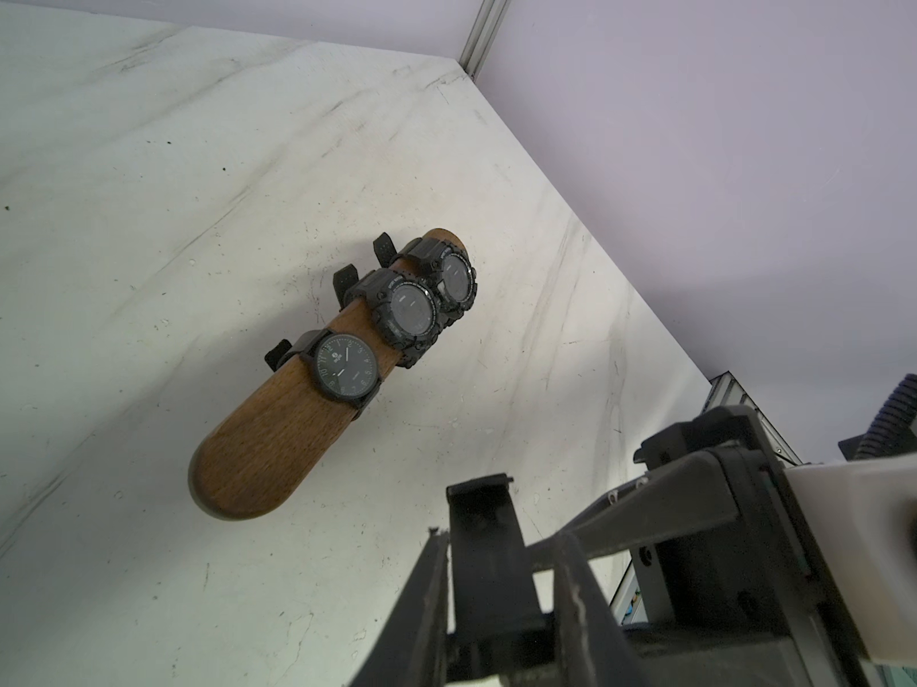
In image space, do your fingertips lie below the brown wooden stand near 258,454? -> Yes.
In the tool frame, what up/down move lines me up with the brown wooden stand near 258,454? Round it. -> 5 centimetres down.
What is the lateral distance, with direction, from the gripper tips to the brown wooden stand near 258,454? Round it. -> 13 centimetres left.
